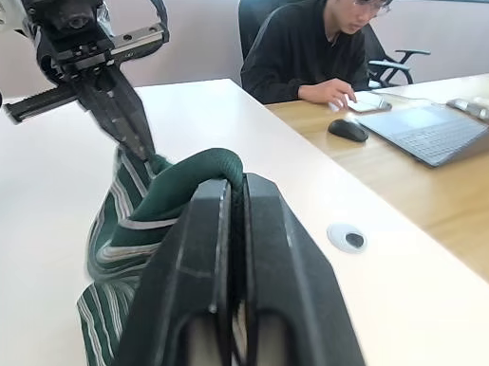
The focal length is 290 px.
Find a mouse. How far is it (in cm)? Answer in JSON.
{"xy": [345, 129], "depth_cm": 74.9}
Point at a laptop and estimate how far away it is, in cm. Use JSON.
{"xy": [436, 134], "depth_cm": 76.4}
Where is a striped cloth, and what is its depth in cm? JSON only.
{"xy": [151, 192], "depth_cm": 11.3}
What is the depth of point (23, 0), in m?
0.17
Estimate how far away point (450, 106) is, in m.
0.95
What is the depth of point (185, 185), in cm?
10.5
